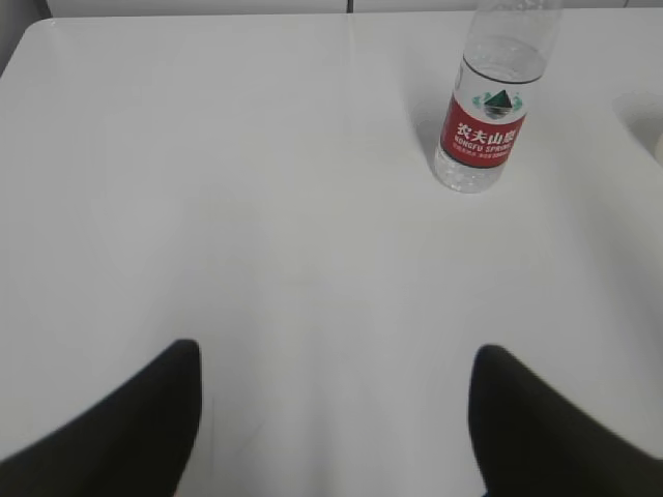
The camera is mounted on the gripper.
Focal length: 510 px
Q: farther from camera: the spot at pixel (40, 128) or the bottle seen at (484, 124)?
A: The spot at pixel (40, 128), I'd say.
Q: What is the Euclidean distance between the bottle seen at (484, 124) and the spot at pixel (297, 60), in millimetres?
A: Around 281 millimetres.
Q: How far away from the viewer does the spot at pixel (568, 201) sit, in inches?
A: 18.2 inches.
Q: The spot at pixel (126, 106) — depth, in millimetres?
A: Its depth is about 536 millimetres.
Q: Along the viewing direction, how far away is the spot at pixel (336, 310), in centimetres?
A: 38.2 centimetres.
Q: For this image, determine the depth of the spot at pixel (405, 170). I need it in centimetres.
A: Its depth is about 48.5 centimetres.
